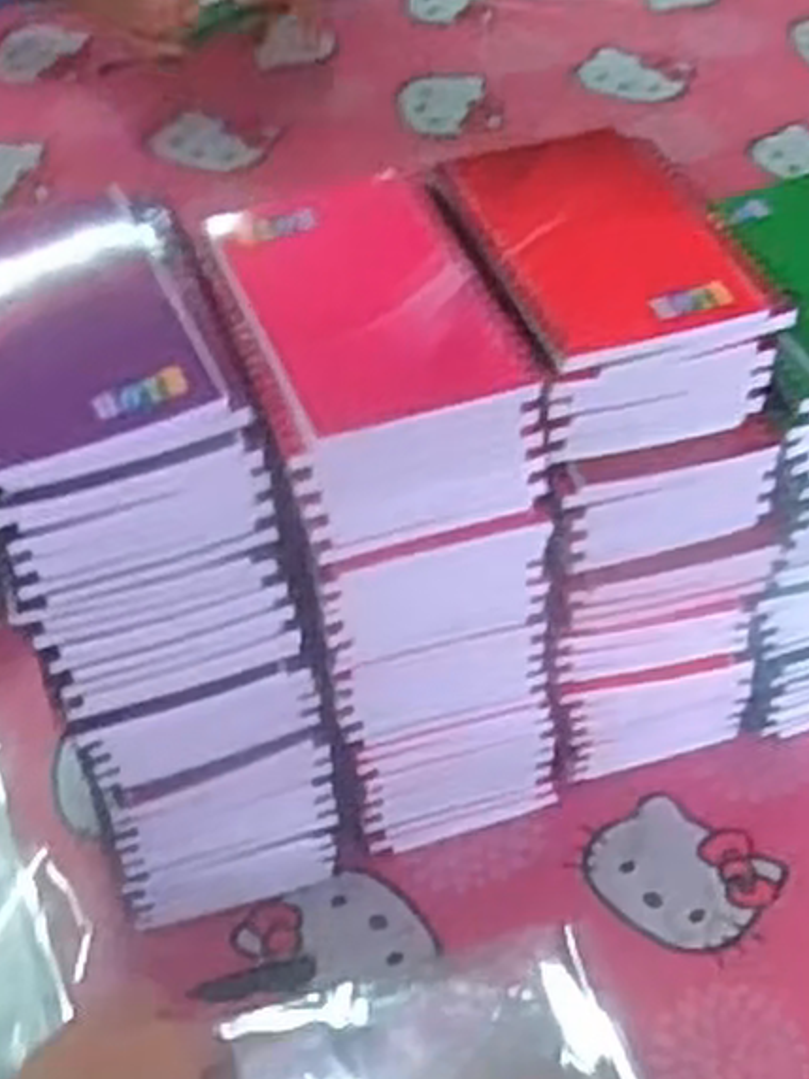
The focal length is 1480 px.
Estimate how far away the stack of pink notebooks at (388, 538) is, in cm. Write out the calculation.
Edges: (337, 184), (516, 820)
Real span ≈ 27.8 cm
Span in the image = √((516 − 337)² + (820 − 184)²) = 661 px
Depth = focal length × real span ÷ span in the image = 1480 × 27.8 ÷ 661 = 62.2 cm
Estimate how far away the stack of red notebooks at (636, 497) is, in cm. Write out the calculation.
Edges: (583, 132), (717, 745)
Real span ≈ 27.4 cm
Span in the image = √((717 − 583)² + (745 − 132)²) = 627 px
Depth = focal length × real span ÷ span in the image = 1480 × 27.4 ÷ 627 = 64.7 cm
